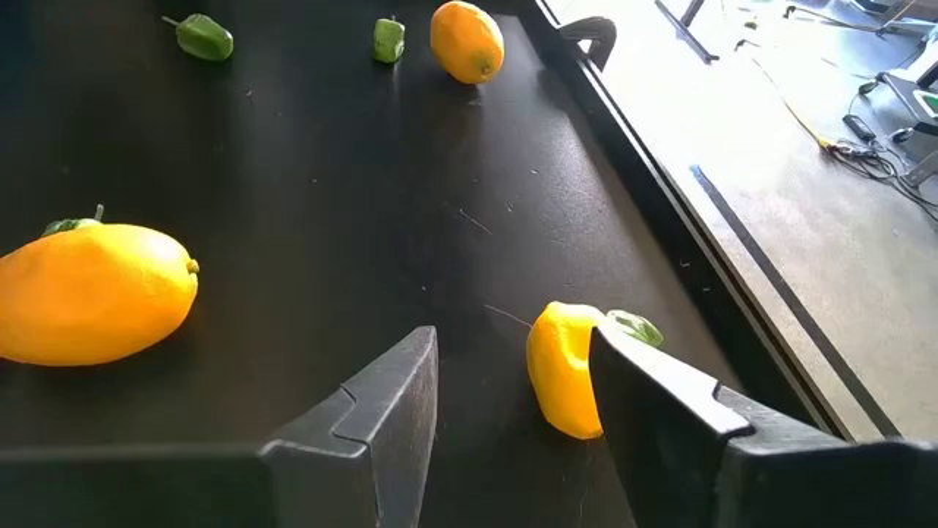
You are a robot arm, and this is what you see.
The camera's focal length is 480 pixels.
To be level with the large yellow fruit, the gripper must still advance 7 cm.
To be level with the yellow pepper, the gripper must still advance 10 cm.
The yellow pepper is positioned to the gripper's right.
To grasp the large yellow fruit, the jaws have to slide left.
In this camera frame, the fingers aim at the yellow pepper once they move down.
